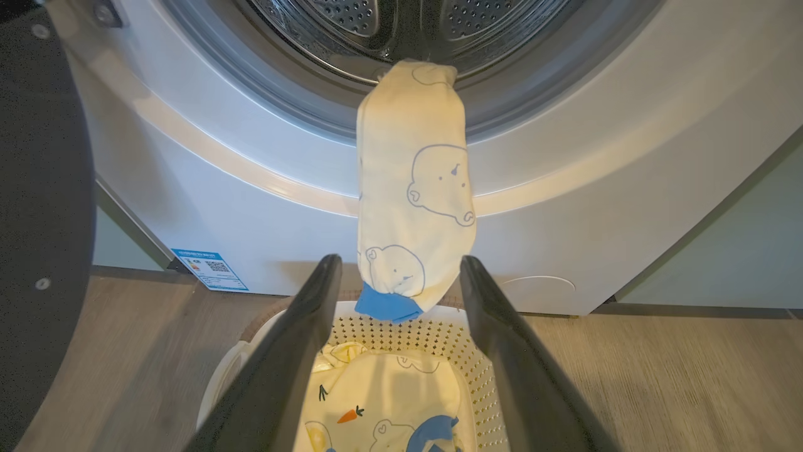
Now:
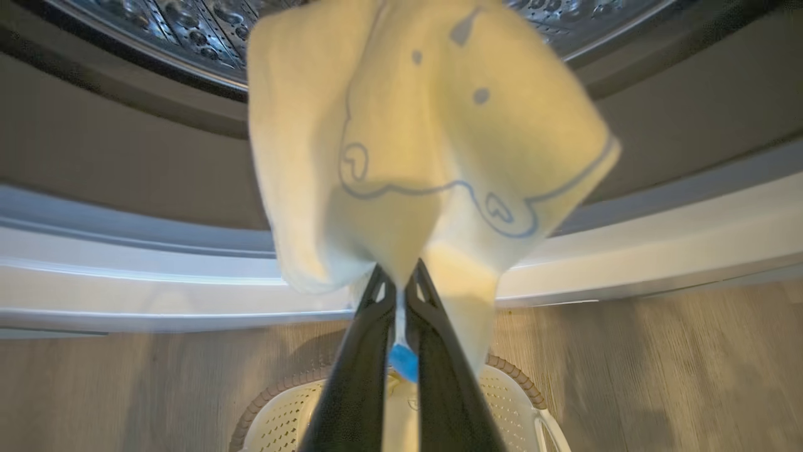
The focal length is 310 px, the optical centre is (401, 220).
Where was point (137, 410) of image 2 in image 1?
[155, 353]
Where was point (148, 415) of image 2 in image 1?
[163, 360]
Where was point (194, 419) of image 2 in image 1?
[202, 369]
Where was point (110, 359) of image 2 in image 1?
[149, 309]
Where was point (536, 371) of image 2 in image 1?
hidden
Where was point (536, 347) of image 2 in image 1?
hidden
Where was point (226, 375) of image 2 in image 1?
[241, 335]
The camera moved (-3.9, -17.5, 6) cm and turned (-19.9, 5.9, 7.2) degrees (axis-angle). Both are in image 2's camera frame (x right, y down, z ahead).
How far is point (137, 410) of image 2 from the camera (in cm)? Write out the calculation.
In image 1: (155, 353)
Lens distortion: too large to triangulate
Depth: about 41.2 cm
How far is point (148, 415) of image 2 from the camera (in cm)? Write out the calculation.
In image 1: (163, 360)
Lens distortion: too large to triangulate
Depth: about 40.9 cm
